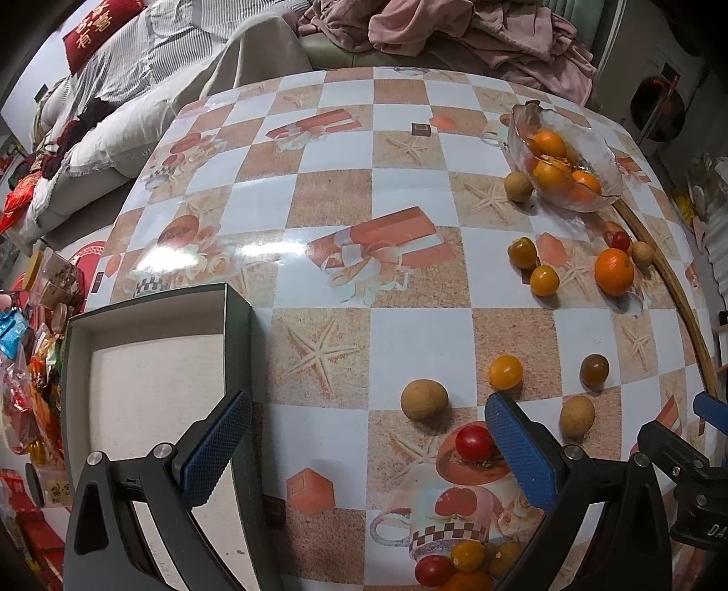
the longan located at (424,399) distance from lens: 5.5in
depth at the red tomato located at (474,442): 5.2in
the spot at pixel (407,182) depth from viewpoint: 8.3in
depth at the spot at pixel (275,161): 9.1in
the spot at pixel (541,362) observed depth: 6.2in
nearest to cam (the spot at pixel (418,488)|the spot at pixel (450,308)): the spot at pixel (418,488)
